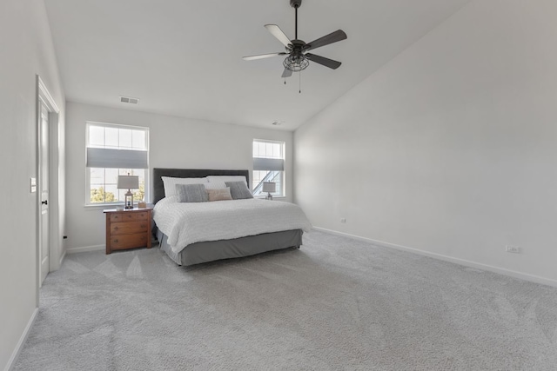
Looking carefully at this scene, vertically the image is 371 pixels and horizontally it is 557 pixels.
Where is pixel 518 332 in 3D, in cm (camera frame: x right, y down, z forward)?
(189, 116, 212)

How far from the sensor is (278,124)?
20.8ft

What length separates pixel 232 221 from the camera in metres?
3.66

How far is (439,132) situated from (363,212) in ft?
6.16

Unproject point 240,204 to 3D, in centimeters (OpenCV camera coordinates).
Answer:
(-60, 30, 423)

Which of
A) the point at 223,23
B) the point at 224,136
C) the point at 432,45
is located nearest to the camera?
the point at 223,23

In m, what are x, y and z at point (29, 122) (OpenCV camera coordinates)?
(-1.99, -0.50, 2.14)

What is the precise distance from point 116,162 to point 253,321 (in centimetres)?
386

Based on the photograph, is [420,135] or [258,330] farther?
[420,135]

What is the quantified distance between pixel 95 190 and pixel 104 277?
1.99 m

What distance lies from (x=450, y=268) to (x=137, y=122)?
5518 mm

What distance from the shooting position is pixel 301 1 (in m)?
3.09

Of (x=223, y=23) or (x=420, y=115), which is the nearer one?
(x=223, y=23)

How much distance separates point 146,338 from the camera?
6.61 feet

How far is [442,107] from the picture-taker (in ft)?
13.0

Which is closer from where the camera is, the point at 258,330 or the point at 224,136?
the point at 258,330

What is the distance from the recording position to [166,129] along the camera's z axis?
16.8 feet

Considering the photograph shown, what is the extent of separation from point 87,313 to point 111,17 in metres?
3.04

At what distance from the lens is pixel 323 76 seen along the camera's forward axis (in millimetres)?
4637

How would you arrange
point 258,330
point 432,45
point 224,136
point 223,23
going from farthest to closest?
point 224,136 > point 432,45 > point 223,23 > point 258,330

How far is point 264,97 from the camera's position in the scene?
16.5ft

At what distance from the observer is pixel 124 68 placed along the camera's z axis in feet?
12.1

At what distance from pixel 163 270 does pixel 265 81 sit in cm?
332
